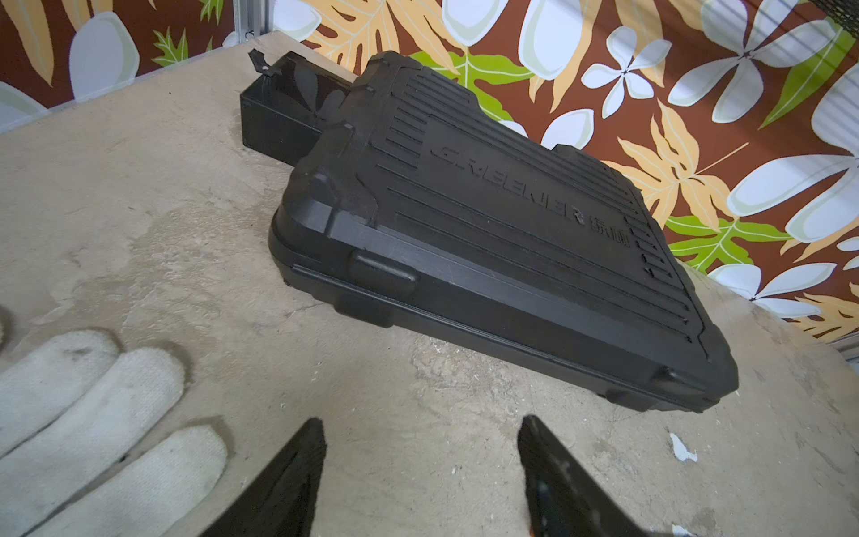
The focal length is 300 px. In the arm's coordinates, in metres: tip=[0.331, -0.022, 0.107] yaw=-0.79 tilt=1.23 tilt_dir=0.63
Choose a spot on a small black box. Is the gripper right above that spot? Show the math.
Small black box: at (279, 116)
Spot straight below the gripper: (355, 482)
Gap right in the image ~ -0.109 m
Gap up in the image ~ 0.224 m
Image right, in the arm's axes = (cos(yaw), sin(yaw)) = (cos(-0.79), sin(-0.79)) = (0.704, -0.710)
Image up, in the arm's axes = (-sin(yaw), cos(yaw)) = (0.710, 0.704)
Move = gap right * image right + gap up * image up = -0.109 * (0.704, -0.710) + 0.224 * (0.710, 0.704) = (0.082, 0.235) m
New position = tip + move = (0.331, -0.022) + (0.082, 0.235) = (0.413, 0.213) m
Distance to move = sqrt(0.082**2 + 0.235**2) = 0.249 m
Lined up (within 0.02 m)? 0.249 >= 0.02, so no
